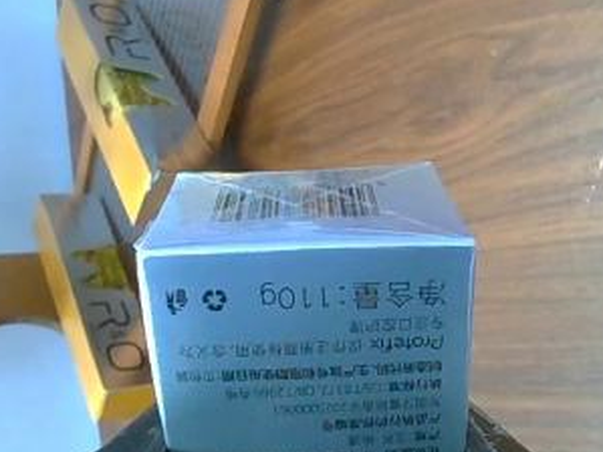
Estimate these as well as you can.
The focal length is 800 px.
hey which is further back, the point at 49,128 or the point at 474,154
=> point at 49,128
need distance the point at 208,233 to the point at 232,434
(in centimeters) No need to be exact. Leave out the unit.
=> 3
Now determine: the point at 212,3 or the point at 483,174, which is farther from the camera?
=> point at 212,3
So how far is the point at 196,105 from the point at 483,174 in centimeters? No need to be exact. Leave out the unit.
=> 23
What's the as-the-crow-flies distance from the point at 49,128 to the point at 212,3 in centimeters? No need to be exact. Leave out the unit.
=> 34
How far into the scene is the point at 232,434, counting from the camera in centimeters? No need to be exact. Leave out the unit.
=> 11
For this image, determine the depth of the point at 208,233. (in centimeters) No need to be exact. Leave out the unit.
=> 11
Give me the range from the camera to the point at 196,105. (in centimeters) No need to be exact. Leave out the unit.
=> 51
